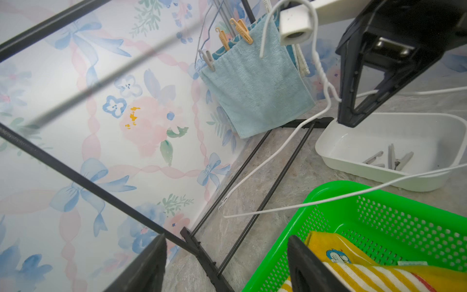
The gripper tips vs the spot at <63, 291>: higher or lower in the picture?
In the picture, the gripper tips appear higher than the spot at <63, 291>.

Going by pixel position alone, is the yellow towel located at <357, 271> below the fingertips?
Yes.

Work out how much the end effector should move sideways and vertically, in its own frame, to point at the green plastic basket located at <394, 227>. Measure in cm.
Shift 28 cm to the right and 15 cm down.

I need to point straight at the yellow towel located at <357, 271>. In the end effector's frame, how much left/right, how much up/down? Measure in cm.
The in-plane displacement from the gripper axis to the yellow towel located at <357, 271> amounts to 18 cm to the right and 16 cm down.

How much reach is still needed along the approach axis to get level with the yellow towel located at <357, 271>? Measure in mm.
72 mm or so.

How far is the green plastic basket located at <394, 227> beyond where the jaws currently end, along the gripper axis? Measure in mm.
128 mm more.

